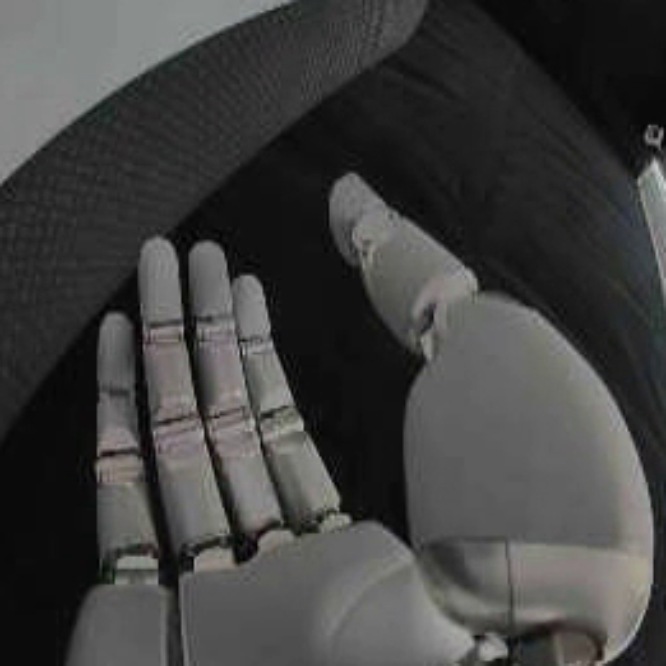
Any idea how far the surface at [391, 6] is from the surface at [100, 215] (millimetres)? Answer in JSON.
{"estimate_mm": 471}

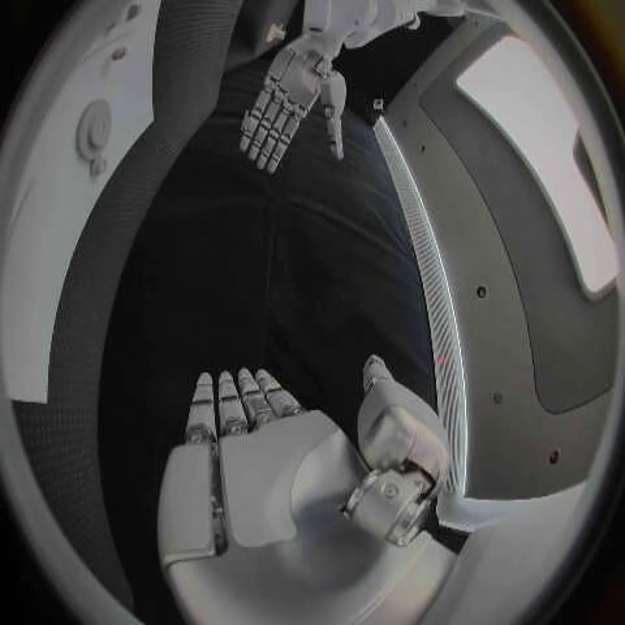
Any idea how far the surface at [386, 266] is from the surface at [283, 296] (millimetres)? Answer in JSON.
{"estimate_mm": 742}

